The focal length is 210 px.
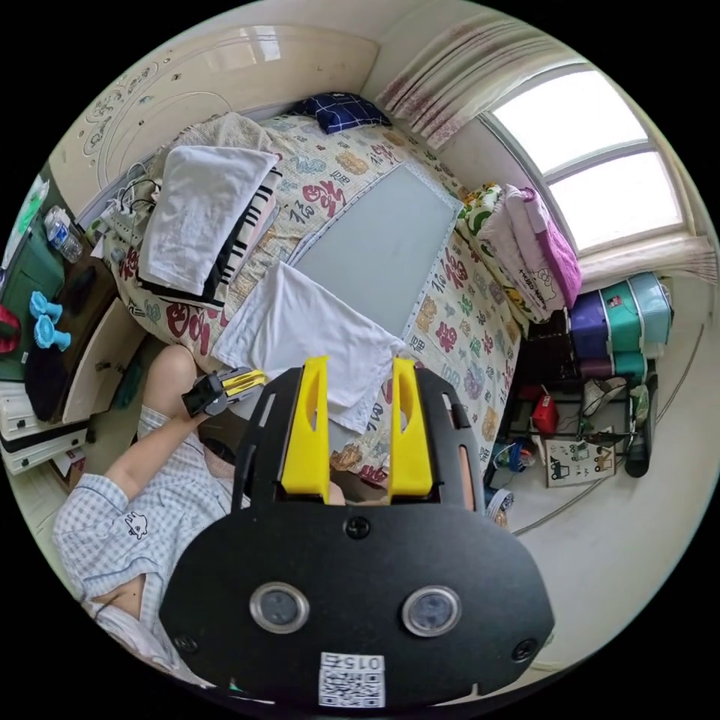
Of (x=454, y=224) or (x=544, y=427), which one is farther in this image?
(x=544, y=427)

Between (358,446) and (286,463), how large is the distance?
2.441 feet

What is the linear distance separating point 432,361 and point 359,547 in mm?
955

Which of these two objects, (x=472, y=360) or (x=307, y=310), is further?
(x=472, y=360)

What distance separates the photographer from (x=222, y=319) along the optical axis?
56.5 cm

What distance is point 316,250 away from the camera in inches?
27.83

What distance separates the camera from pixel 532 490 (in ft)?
4.815

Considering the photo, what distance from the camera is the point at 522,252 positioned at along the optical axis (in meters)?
0.951

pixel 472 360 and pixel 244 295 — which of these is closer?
pixel 244 295

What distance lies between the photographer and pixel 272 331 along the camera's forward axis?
0.615 meters

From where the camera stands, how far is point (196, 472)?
19.93 inches

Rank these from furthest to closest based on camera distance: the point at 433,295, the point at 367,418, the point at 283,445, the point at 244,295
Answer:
1. the point at 433,295
2. the point at 367,418
3. the point at 244,295
4. the point at 283,445

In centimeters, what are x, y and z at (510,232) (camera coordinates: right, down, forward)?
(88.0, -78.5, 91.3)

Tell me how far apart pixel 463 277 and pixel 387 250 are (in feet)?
1.784

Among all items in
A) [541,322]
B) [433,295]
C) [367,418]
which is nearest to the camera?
[367,418]

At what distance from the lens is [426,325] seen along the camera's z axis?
93.2 cm

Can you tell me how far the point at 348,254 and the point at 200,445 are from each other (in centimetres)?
88.9

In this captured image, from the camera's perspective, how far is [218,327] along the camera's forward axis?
1.832 feet

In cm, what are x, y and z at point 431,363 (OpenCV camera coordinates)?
(32.0, -1.4, 92.7)

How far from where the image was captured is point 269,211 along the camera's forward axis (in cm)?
55.9

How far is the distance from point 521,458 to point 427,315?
1.829 metres

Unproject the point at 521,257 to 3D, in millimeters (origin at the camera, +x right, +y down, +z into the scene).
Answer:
(995, -672, 983)

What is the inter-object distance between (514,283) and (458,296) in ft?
1.701
